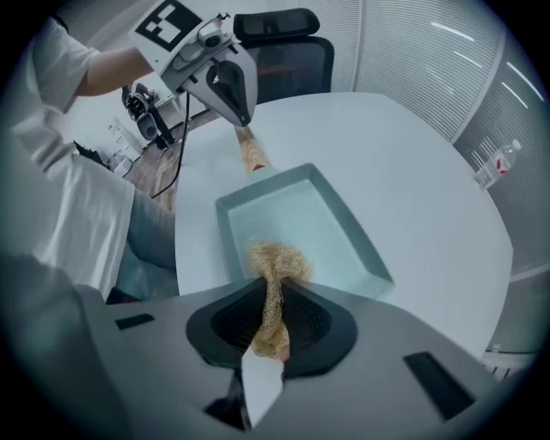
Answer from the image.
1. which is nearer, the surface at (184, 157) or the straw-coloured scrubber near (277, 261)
the straw-coloured scrubber near (277, 261)
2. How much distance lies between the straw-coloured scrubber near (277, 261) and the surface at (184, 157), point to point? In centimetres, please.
38.8 cm
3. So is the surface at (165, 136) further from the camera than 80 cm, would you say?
yes
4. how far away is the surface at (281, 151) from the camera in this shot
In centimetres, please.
25.2 cm
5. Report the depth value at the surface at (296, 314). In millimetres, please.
77 mm
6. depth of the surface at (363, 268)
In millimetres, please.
136 mm
